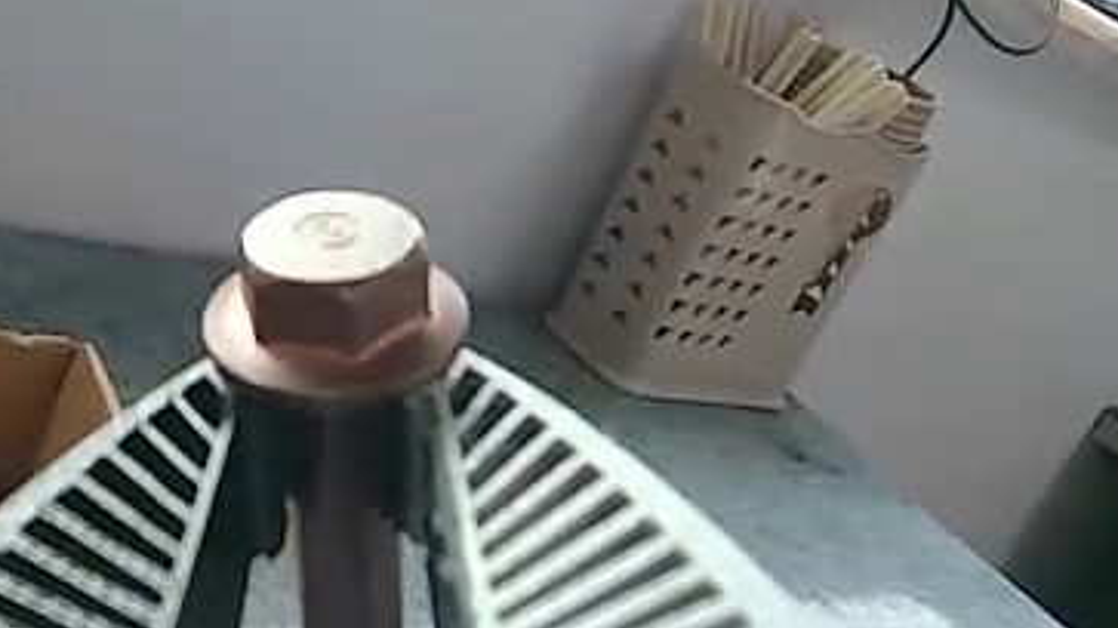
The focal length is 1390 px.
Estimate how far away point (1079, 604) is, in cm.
103.8
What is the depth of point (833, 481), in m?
0.674
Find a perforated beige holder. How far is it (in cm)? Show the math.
Location: (743, 217)
Edges: (617, 191), (835, 299)
Apparent size = sqrt((835 - 617)**2 + (299 - 191)**2) = 243 px
Physical size ~ 11.6 cm
Depth = focal length * physical size / apparent size = 1390 * 11.6 / 243 = 66.4 cm
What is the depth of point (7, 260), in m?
0.511
